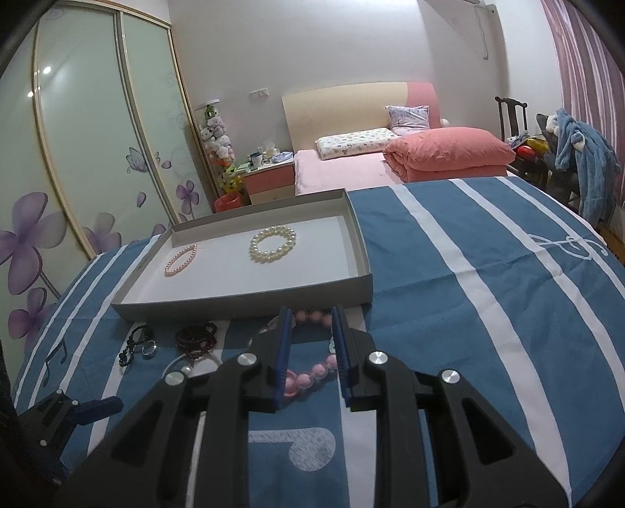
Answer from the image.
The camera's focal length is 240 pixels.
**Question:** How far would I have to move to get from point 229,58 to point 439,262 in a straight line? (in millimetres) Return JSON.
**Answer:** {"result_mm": 2396}

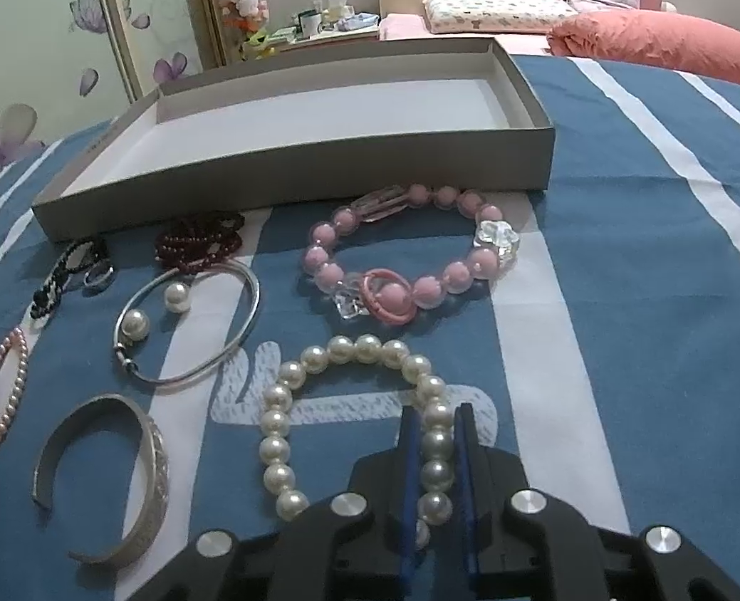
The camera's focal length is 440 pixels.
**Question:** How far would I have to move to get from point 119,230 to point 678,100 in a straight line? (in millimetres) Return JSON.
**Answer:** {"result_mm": 449}

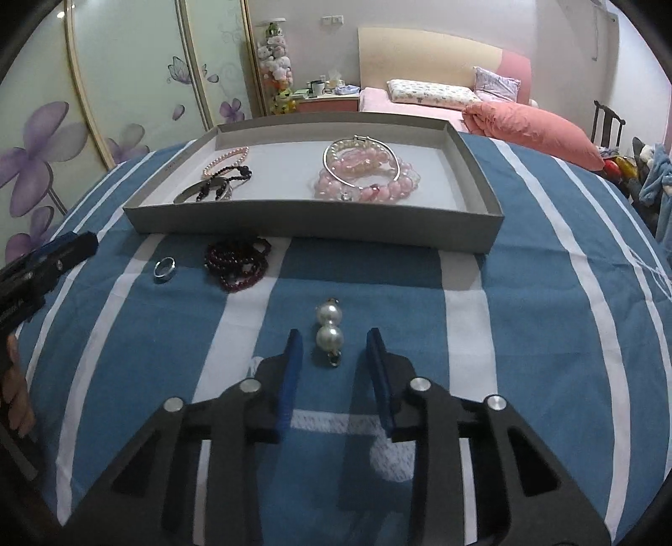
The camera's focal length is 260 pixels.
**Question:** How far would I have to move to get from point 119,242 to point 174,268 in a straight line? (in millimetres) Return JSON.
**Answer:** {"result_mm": 120}

